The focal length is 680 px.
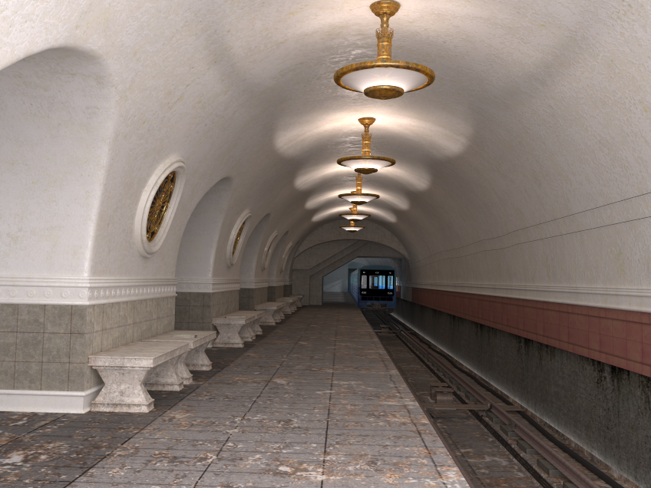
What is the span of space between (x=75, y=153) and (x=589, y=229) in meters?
6.25

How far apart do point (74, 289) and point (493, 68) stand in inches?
203

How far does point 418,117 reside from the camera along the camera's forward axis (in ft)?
36.3

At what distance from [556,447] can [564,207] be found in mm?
3344

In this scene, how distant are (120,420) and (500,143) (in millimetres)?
6735

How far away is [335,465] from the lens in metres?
4.63

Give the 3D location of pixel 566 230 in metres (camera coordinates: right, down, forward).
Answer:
(3.37, -0.19, 9.55)

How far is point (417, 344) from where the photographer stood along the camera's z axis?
23.4 metres

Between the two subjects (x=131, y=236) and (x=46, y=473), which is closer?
(x=46, y=473)

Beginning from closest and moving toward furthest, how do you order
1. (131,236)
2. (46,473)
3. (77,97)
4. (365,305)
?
(46,473) → (77,97) → (131,236) → (365,305)

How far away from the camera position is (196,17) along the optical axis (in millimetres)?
5654

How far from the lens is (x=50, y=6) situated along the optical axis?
160 inches

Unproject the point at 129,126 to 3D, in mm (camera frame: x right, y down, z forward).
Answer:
(-1783, -1071, 6141)

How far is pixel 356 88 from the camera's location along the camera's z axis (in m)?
6.81

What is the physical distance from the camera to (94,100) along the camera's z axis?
559cm

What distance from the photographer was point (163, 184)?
25.7ft

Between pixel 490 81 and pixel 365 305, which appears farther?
pixel 365 305

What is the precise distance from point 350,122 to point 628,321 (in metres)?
5.86

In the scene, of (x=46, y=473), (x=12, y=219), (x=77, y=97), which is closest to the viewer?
(x=46, y=473)

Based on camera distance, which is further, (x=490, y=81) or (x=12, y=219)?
(x=490, y=81)

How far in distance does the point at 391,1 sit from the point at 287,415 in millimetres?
4100

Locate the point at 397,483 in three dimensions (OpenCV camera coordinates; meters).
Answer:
(0.44, 1.48, 4.25)

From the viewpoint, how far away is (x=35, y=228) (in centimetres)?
625
